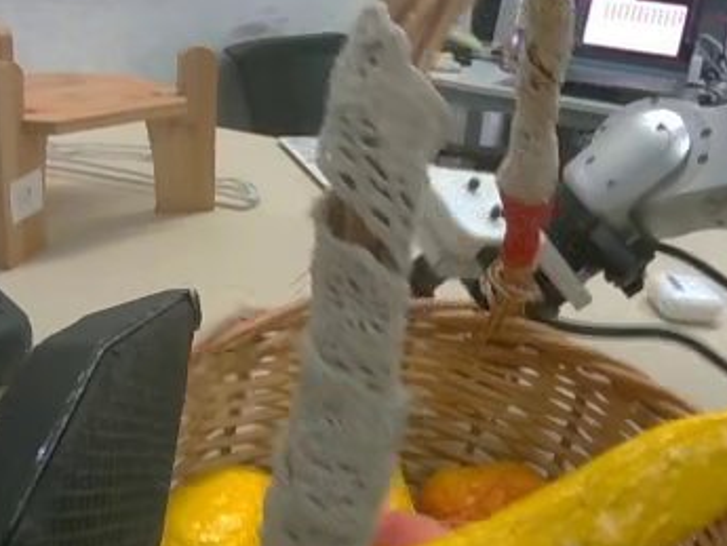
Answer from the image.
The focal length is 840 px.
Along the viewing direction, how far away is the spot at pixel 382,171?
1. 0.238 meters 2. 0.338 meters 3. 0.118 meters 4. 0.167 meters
3
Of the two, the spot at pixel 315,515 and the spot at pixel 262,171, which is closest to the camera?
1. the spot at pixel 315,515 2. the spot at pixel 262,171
1
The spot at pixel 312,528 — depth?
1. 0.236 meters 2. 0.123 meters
2
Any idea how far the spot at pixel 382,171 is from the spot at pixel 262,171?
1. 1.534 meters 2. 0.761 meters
2
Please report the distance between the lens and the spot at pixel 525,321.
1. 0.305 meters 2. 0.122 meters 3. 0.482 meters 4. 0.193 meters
1
